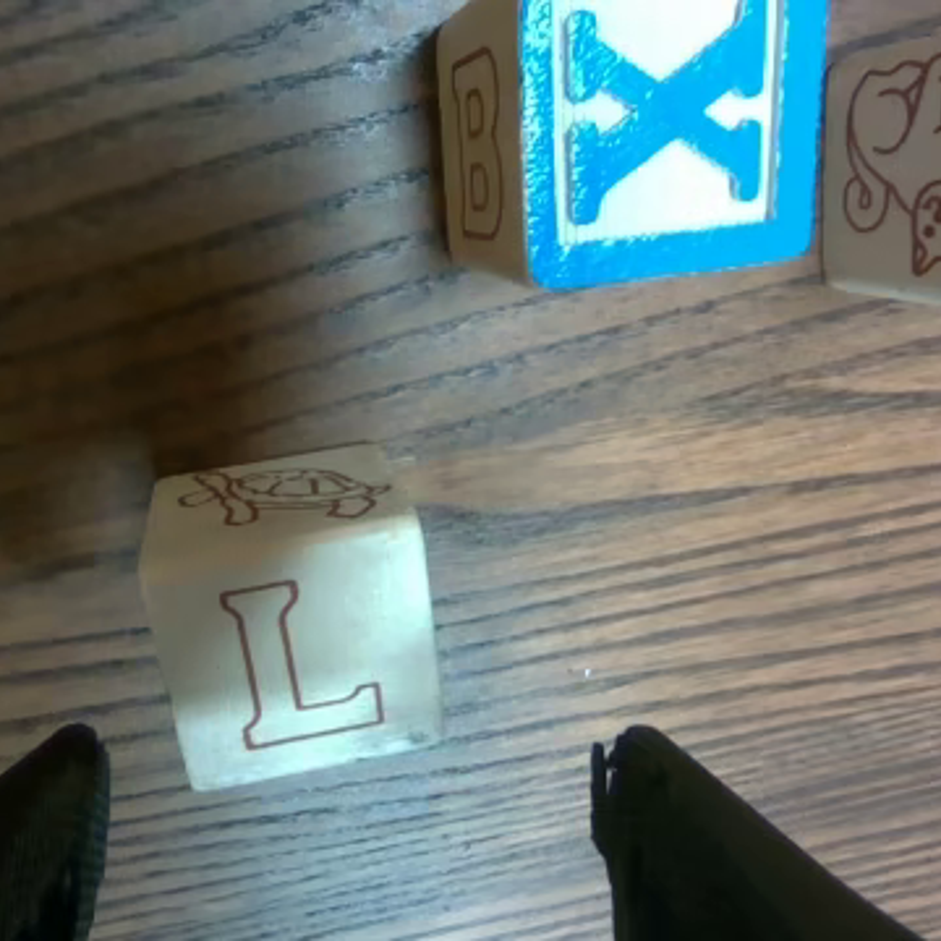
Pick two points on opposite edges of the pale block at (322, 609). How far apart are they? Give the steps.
True size ≈ 3.0 cm
Edge pixels: (155, 640), (430, 590)
Size in pixels = √((430 − 155)² + (640 − 590)²) = 280 px
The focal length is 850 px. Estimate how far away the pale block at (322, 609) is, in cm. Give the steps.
Distance = focal length × true size / size in pixels = 850 × 3.0 / 280 = 9.1 cm
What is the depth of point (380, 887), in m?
0.14
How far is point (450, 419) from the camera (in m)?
0.12
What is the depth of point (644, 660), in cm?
13.4
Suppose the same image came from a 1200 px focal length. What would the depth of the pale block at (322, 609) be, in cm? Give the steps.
Distance = focal length × true size / size in pixels = 1200 × 3.0 / 280 = 12.9 cm
